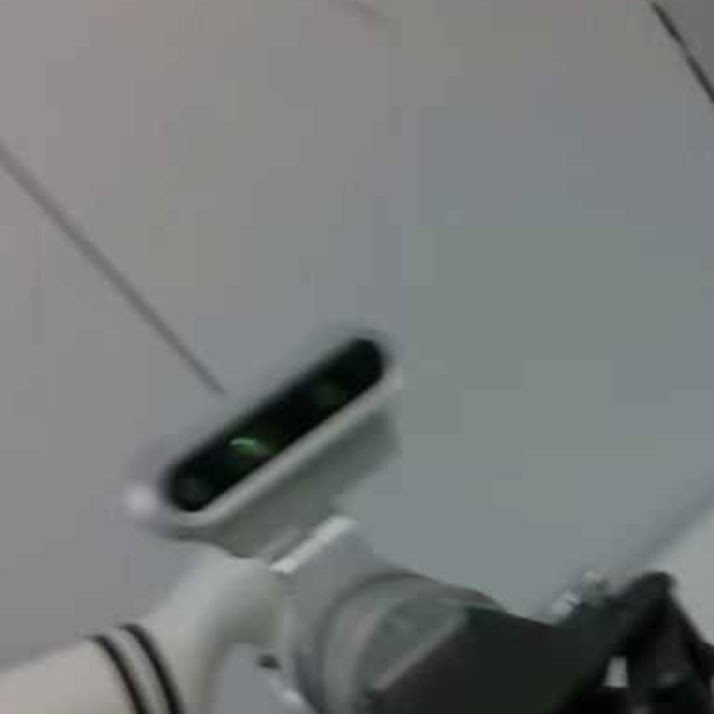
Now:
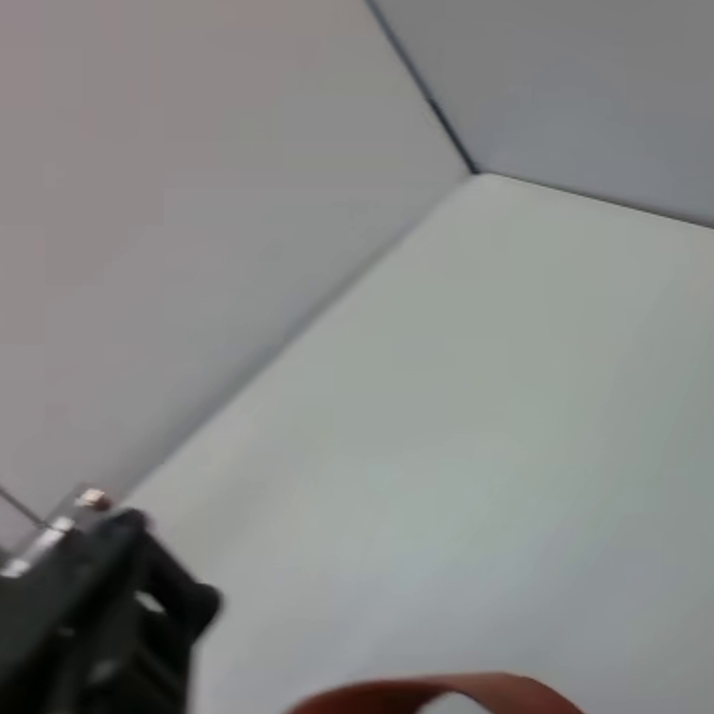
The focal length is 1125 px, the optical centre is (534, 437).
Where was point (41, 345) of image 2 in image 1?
[484, 509]
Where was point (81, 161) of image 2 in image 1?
[532, 350]
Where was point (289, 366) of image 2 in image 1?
[696, 541]
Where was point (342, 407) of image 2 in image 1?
out of view
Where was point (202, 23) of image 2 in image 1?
[642, 233]
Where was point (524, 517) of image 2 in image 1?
out of view
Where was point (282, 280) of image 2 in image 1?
[693, 461]
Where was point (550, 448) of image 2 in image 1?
out of view
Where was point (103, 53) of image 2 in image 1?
[559, 260]
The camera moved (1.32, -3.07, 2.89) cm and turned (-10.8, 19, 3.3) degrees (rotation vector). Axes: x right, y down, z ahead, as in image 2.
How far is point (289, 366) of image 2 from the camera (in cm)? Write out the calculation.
Same point in image 1: (696, 541)
Lens distortion: small
Without the rotation = (696, 541) rotated by (10.8, -19, -3.3) degrees = (318, 328)
Shift in y = 328 - 366 = -38 px
Pixels from centre = 328 - 437 = -109 px
Depth = (focal length × move down - pixels from centre × move ahead) / shift = (1125 × (-3.07) - (-109) × 2.89) / (-38) = (-3453.75 - (-315.01)) / (-38) = -3138.74 / (-38) = 82.6 cm
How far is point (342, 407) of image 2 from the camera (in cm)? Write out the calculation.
Same point in image 1: out of view, so can't triangulate
Depth ≈ 74.3 cm
